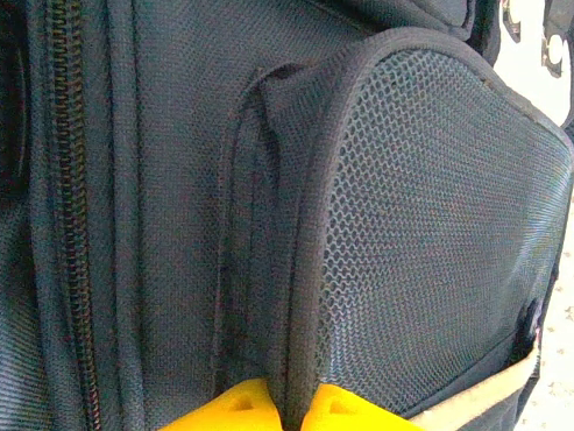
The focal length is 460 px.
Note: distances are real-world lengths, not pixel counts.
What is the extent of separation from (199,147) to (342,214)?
0.120 ft

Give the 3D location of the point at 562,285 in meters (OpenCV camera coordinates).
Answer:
(0.401, 0.102, 0.659)

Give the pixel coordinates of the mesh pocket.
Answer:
(426, 230)

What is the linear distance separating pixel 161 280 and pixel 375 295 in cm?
5.0

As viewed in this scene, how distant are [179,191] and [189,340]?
3.5 cm

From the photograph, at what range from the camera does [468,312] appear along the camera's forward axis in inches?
6.24

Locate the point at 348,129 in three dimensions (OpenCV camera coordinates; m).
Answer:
(0.012, -0.016, 0.089)

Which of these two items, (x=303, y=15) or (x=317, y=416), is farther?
(x=303, y=15)

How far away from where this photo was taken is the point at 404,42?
9.7 centimetres

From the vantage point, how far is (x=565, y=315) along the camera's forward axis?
65.1cm

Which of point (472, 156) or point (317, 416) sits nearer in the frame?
point (317, 416)

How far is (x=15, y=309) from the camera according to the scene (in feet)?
0.29

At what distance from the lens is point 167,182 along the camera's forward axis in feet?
0.33

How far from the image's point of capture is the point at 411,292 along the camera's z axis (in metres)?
0.12

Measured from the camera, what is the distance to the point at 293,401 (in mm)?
79

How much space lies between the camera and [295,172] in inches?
3.49

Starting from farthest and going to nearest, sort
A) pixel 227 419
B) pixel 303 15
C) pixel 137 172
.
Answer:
pixel 303 15 → pixel 137 172 → pixel 227 419
